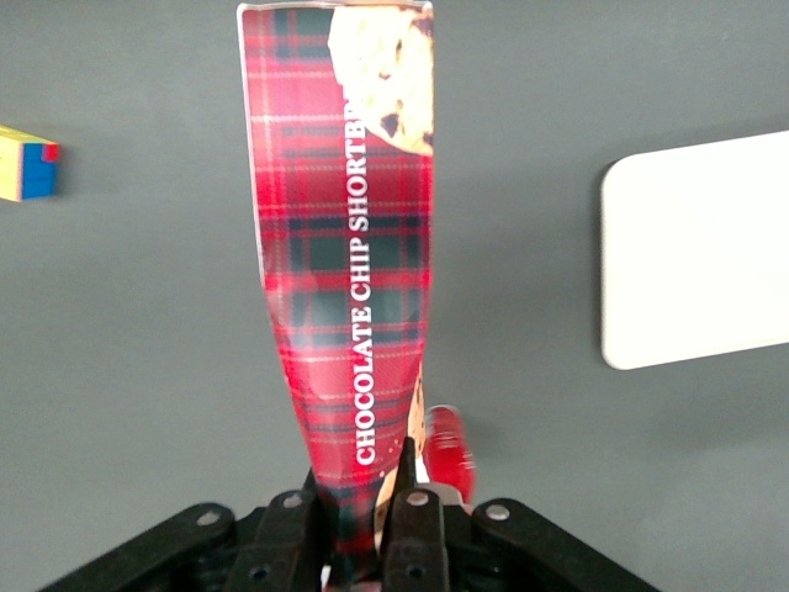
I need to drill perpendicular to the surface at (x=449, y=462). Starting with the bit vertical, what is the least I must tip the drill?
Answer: 83°
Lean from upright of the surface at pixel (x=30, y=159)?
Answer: 9°
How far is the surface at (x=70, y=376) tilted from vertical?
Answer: 90°
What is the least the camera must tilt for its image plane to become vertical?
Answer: 72°
